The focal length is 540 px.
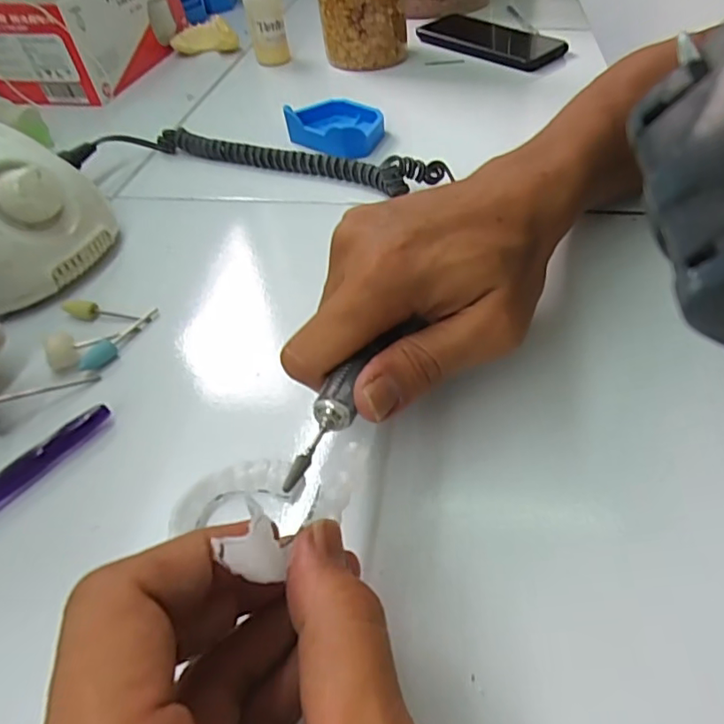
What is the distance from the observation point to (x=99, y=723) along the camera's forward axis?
116 mm

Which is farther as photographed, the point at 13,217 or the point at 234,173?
the point at 234,173

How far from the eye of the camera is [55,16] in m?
0.478

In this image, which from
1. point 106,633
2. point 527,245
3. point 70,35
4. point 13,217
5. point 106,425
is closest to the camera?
point 106,633

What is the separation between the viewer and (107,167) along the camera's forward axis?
446 mm

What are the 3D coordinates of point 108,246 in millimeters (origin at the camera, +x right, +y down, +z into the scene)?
(-156, -75, 363)

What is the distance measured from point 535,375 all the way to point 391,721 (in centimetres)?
17.4

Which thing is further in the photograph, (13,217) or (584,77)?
(584,77)

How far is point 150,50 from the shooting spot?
0.588 m

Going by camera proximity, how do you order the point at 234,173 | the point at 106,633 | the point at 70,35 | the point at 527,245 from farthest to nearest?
the point at 70,35
the point at 234,173
the point at 527,245
the point at 106,633

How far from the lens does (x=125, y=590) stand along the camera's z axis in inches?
5.32

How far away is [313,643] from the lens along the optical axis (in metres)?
0.146

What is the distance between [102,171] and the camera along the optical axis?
44.5 cm

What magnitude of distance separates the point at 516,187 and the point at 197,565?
0.651ft

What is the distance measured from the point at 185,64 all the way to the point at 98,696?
0.660 metres

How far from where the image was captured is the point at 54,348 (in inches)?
11.69

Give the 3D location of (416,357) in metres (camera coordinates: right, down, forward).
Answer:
(0.022, -0.003, 0.211)

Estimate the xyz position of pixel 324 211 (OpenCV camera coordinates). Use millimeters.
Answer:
(-25, -110, 391)

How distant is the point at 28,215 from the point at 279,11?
1.215 ft

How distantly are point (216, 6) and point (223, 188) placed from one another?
0.461 meters

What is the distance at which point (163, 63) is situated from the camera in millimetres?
602

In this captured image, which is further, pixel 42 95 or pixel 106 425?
pixel 42 95

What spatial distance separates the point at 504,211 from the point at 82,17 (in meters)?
0.471
